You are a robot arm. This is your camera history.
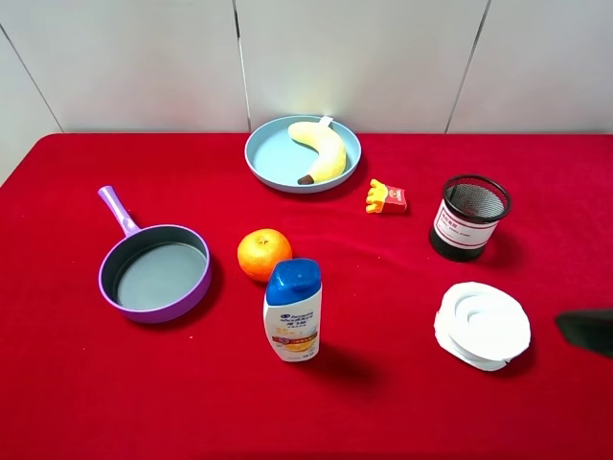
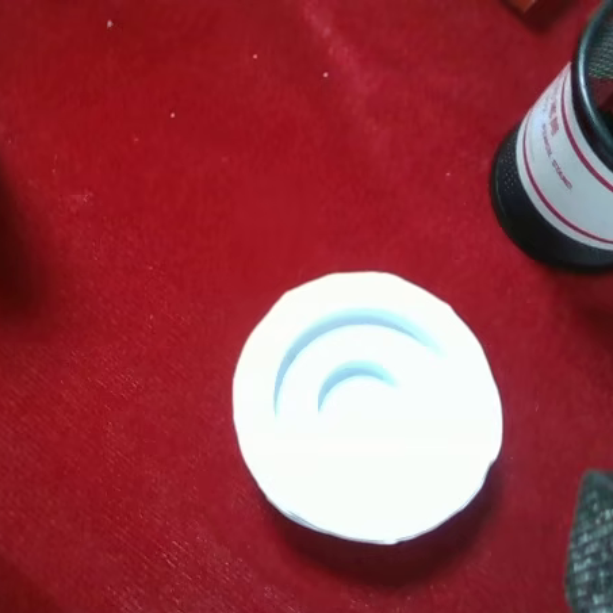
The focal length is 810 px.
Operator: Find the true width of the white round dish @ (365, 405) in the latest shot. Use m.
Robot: 0.104 meters
